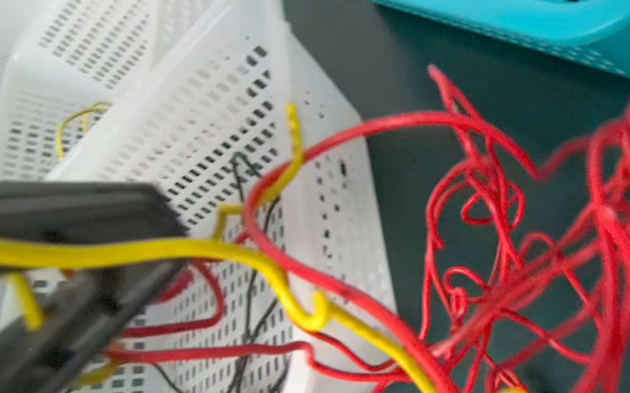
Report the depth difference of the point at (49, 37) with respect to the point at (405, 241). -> 40.8 cm more distance.
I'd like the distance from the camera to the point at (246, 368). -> The depth is 40.7 cm.
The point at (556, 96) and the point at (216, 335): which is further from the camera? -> My answer is the point at (216, 335).
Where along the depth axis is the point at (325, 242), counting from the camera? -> Roughly 25.4 cm.
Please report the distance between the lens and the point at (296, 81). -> It's roughly 28.5 cm from the lens.
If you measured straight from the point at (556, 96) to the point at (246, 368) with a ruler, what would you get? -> Straight line: 29.3 cm.
